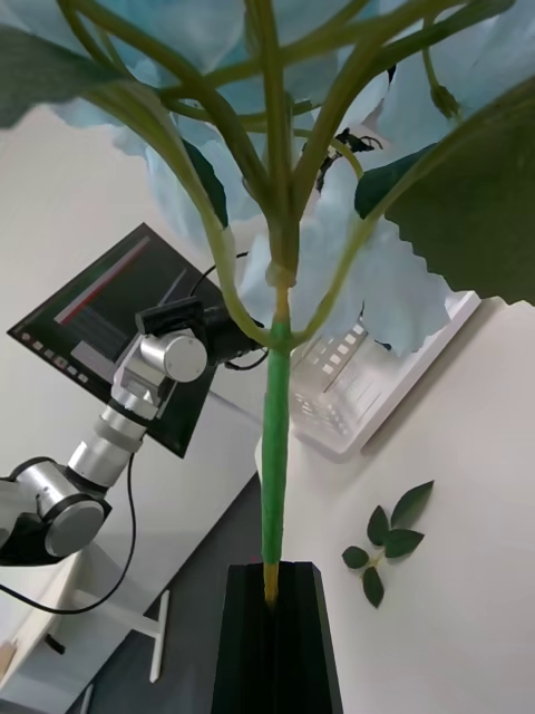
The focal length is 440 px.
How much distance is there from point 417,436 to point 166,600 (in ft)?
9.87

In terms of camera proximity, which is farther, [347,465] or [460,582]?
[347,465]

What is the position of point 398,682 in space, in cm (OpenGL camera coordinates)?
(13.5, -32.0, -42.9)

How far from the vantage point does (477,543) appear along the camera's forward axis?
437mm

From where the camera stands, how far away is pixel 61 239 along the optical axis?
2344 mm

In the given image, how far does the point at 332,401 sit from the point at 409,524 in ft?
1.15

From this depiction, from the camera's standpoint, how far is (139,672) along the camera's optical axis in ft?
9.05

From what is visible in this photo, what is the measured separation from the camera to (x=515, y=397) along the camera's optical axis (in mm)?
496

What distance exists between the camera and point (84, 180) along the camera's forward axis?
7.494 feet

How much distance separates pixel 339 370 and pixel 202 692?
2.02m

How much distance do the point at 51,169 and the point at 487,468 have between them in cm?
246.3

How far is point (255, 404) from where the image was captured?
2.17m

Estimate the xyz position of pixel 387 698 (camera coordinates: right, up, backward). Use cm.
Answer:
(12.4, -33.7, -42.8)

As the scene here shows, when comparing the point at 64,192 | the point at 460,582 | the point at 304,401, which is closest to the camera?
the point at 460,582

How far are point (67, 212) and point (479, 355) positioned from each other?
2309 mm

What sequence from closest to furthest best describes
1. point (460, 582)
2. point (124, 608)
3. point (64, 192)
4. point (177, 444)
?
point (460, 582)
point (177, 444)
point (64, 192)
point (124, 608)

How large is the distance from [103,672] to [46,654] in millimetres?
533

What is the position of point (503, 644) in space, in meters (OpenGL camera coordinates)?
(0.205, -0.243, -0.368)

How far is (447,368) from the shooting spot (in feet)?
2.06

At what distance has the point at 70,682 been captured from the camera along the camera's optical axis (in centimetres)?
309.4

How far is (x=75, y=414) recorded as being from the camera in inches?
100.45

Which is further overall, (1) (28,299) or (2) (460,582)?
(1) (28,299)

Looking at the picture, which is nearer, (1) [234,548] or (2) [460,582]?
(2) [460,582]
